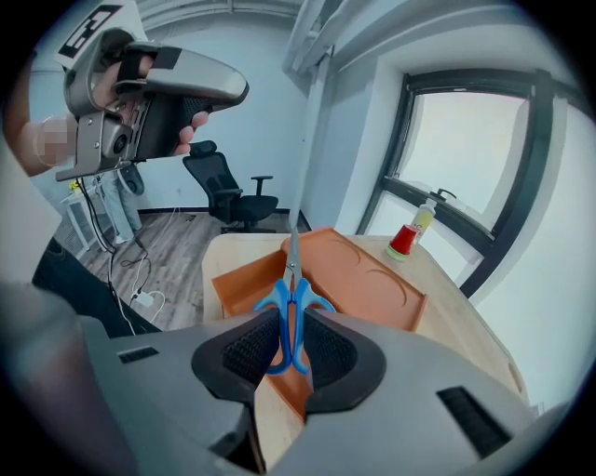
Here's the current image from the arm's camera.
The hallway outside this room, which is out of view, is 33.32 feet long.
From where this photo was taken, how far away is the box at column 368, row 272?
22.9cm
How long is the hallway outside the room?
The hallway is 33.32 feet long.
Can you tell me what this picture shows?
A wide-angle view of a gripper with dark jaws holding scissors over an open orange box on a table, with a person's hand holding a similar device, an office chair and a window around it.
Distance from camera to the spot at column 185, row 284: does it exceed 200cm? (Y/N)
N
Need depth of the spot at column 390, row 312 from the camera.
16.8cm
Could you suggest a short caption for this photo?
Gripper holding scissors over an orange box
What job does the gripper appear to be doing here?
It seems to be picking up or putting down a pair of scissors at an open box.
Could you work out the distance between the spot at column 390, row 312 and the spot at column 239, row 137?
195.6cm
